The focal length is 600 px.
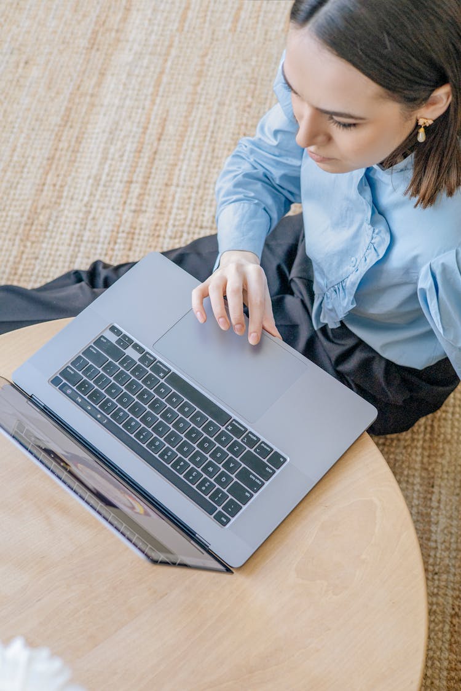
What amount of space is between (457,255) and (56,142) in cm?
125

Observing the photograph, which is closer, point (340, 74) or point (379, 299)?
point (340, 74)

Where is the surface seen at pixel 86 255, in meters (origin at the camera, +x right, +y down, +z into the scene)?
(-0.36, -0.22, 1.49)

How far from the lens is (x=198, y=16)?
5.68ft

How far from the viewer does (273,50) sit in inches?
65.3

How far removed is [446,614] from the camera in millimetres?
1136

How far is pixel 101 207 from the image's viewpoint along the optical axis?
1535 mm

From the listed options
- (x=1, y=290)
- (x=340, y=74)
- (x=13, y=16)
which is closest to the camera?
(x=340, y=74)

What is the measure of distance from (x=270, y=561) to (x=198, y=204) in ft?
3.53

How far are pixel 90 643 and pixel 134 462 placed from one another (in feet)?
0.61

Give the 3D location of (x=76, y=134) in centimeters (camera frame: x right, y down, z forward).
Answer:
(-42, -57, 162)

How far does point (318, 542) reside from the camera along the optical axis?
2.11 ft

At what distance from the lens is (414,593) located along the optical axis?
2.01 feet

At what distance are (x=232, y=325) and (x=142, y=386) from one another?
0.14m

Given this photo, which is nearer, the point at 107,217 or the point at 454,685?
the point at 454,685

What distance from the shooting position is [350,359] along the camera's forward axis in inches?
36.3

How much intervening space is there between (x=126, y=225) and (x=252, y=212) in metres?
0.70

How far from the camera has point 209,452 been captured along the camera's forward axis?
683 millimetres

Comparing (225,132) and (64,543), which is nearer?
(64,543)

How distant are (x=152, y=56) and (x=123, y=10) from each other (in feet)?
0.68

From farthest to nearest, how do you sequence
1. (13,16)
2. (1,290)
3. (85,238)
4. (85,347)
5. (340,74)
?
(13,16), (85,238), (1,290), (85,347), (340,74)

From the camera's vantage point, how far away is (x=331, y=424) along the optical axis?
2.25ft

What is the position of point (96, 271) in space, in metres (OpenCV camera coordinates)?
(-0.23, -0.13, 1.02)
